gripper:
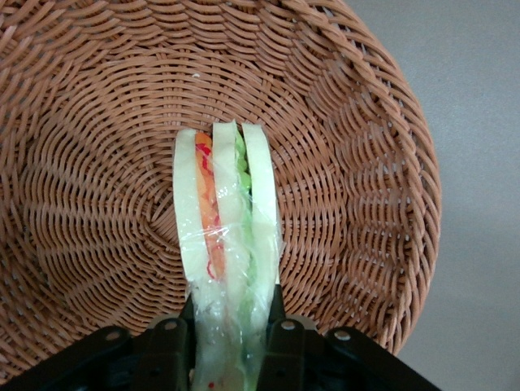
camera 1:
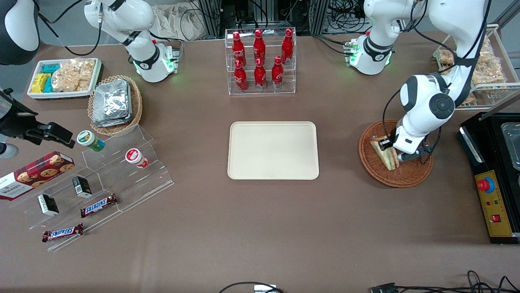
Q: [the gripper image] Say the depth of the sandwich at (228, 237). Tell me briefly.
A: Somewhere near 13.7 centimeters.
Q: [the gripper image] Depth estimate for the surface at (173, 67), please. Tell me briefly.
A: 18.8 centimeters from the camera.
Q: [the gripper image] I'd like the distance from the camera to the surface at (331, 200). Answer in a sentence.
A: Its depth is about 20.2 centimeters.
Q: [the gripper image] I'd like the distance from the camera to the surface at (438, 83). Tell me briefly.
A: Approximately 20.2 centimeters.
